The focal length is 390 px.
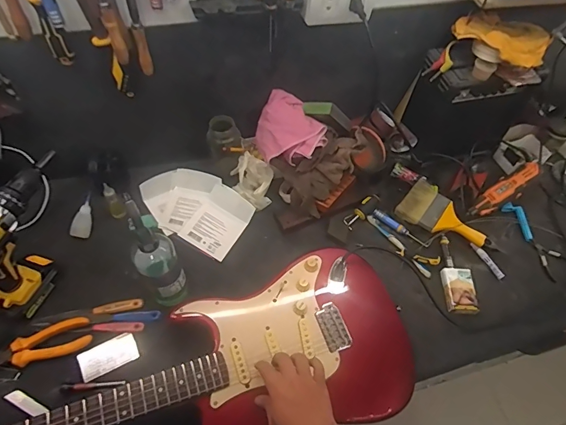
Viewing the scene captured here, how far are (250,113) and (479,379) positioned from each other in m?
1.233

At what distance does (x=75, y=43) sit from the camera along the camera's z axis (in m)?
0.639

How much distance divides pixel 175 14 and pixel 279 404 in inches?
24.43

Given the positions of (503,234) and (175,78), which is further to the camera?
(503,234)

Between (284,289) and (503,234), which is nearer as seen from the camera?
(284,289)

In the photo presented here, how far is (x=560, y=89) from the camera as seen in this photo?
1026 mm

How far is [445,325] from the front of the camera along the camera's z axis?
740 mm

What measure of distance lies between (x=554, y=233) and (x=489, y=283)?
0.809 ft

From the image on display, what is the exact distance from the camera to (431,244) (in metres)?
0.835

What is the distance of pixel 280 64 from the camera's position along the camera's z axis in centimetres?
78.7

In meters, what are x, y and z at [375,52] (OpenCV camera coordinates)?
(0.196, -0.335, 0.824)

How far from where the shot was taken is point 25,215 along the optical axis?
802 mm

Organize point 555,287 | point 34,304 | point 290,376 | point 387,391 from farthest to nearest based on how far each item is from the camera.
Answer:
1. point 555,287
2. point 34,304
3. point 387,391
4. point 290,376

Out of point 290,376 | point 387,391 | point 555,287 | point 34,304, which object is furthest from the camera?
point 555,287

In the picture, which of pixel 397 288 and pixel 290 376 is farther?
pixel 397 288

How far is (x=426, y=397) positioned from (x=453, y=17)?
1188 millimetres

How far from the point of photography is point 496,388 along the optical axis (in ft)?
4.409

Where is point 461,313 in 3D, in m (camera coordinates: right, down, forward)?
(0.350, 0.197, 0.742)

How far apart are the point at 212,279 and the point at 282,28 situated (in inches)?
19.28

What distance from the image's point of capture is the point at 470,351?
28.89 inches

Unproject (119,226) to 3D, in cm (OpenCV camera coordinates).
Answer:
(-32.8, 2.9, 81.7)

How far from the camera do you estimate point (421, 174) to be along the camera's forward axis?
3.063ft

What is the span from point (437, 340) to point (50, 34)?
2.677 ft
